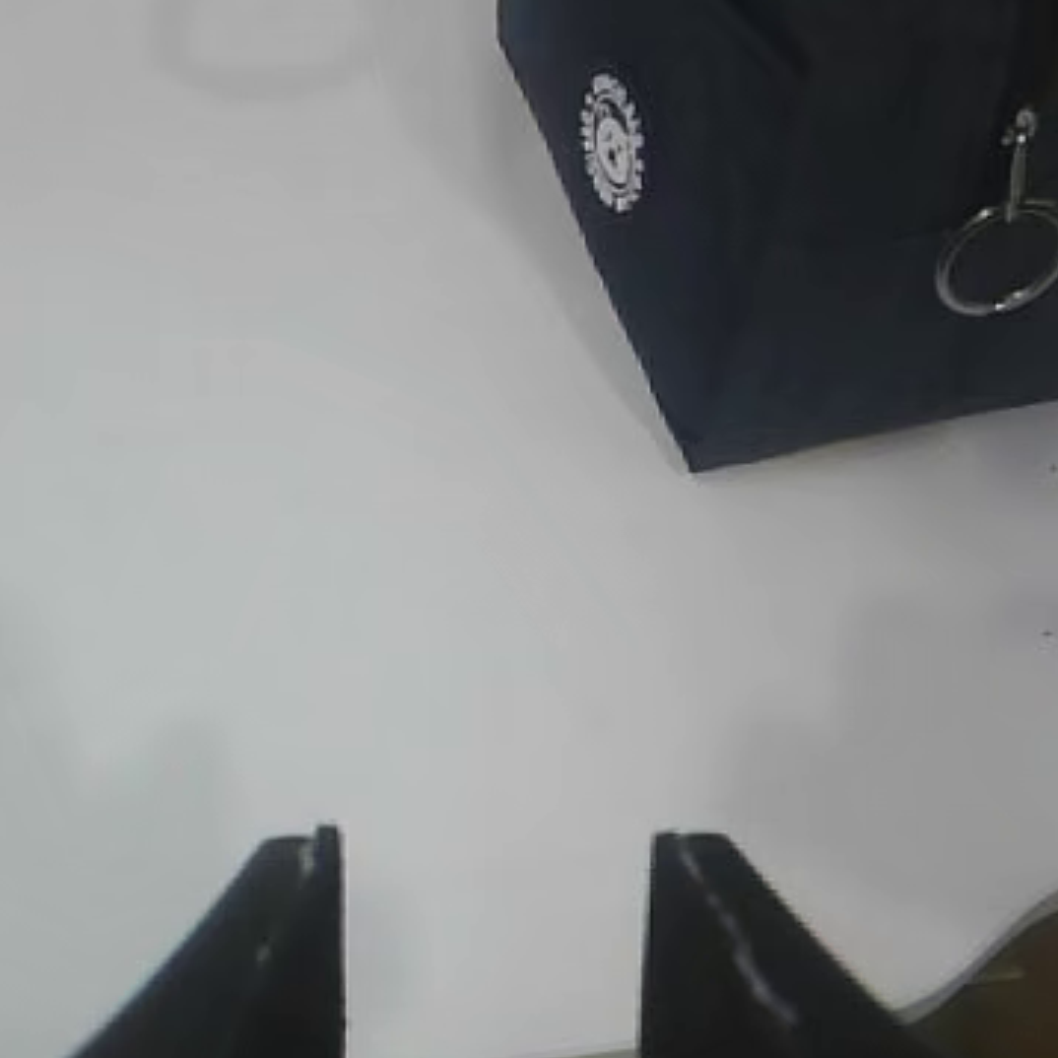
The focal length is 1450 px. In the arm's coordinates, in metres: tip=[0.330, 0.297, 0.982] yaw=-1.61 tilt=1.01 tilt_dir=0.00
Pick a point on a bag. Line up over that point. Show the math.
Bag: at (837, 119)
Going straight down, the gripper lands: below the picture
Offset right in the picture ≈ 0.065 m
Offset up in the picture ≈ 0.200 m
Picture right, in the arm's axes = (cos(yaw), sin(yaw)) = (cos(-1.61), sin(-1.61)) = (-0.039, -0.999)
Picture up, in the arm's axes = (-sin(yaw), cos(yaw)) = (0.999, -0.039)
Move = offset right · picture right + offset up · picture up = 0.065 · (-0.039, -0.999) + 0.200 · (0.999, -0.039) = (0.197, -0.073) m
Target = tip + move = (0.330, 0.297) + (0.197, -0.073) = (0.527, 0.224) m
Length of the move = √(0.197² + (-0.073)²) = 0.210 m
Lined up already (within 0.02 m)? 0.210 ≥ 0.02, so no
